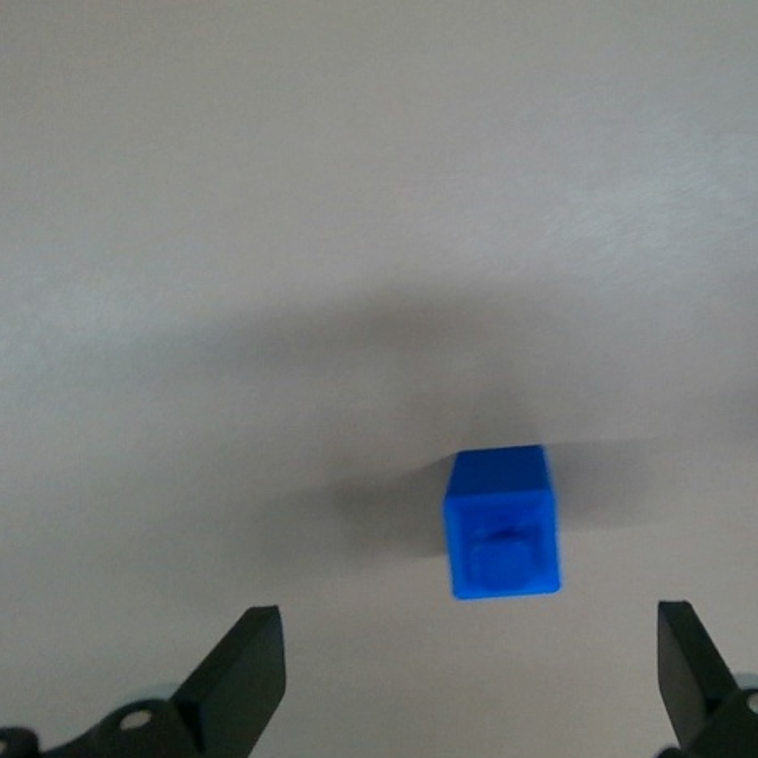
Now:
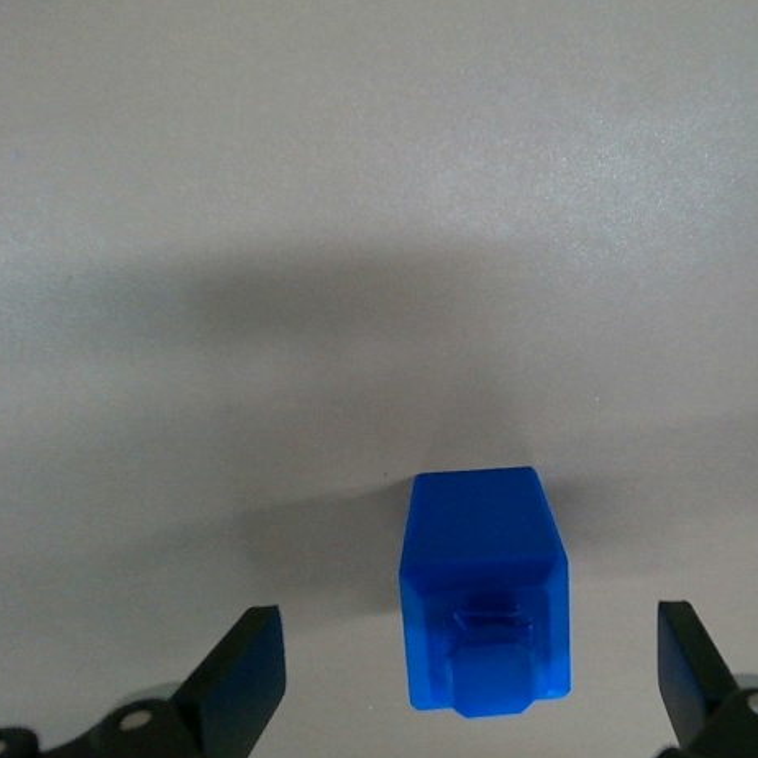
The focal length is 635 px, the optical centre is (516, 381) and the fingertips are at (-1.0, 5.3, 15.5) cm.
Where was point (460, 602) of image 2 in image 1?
[481, 523]
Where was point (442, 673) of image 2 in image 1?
[472, 570]
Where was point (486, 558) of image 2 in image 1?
[500, 493]
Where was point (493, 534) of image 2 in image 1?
[506, 481]
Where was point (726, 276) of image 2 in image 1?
[677, 300]
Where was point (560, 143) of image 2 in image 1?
[549, 213]
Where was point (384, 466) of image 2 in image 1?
[433, 447]
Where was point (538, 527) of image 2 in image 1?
[539, 476]
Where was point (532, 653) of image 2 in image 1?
[530, 554]
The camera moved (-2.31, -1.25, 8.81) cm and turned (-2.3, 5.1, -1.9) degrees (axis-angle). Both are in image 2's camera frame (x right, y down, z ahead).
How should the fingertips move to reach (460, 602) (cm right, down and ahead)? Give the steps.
Same point in image 1: (481, 523)
Lens distortion: small
With the camera's turn undone = (481, 523) rotated by (2.3, -5.1, 1.9) degrees = (420, 495)
Shift in y = 495 − 602 = -107 px
Pixels from centre = 495 − 381 = 114 px
Depth = (focal length × move down − pixels from centre × move ahead) / shift = (635 × (-1.25) − 114 × 8.81) / (-107) = (-793.75 − 1004.34) / (-107) = -1798.09 / (-107) = 16.8 cm
Right of the camera = (x − centre x) × depth / focal length = (460 − 516) × 16.8 / 635 = -1.5 cm
Down from the camera = (y − centre y) × depth / focal length = (602 − 381) × 16.8 / 635 = 5.8 cm
From the fingertips = (right, down, depth) − fingertips = (-1.5, 5.8, 16.8) − (-1.0, 5.3, 15.5) = (-0.5, 0.5, 1.3) cm
Between the fingers? maybe
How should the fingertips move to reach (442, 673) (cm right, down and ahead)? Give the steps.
Same point in image 1: (472, 570)
Lens distortion: small
With the camera's turn undone = (472, 570) rotated by (2.3, -5.1, 1.9) degrees = (410, 542)
Shift in y = 542 − 673 = -131 px
Pixels from centre = 542 − 381 = 161 px
Depth = (focal length × move down − pixels from centre × move ahead) / shift = (635 × (-1.25) − 161 × 8.81) / (-131) = (-793.75 − 1418.41) / (-131) = -2212.16 / (-131) = 16.9 cm
Right of the camera = (x − centre x) × depth / focal length = (442 − 516) × 16.9 / 635 = -2.0 cm
Down from the camera = (y − centre y) × depth / focal length = (673 − 381) × 16.9 / 635 = 7.8 cm
From the fingertips = (right, down, depth) − fingertips = (-2.0, 7.8, 16.9) − (-1.0, 5.3, 15.5) = (-1.0, 2.5, 1.4) cm
Between the fingers? no
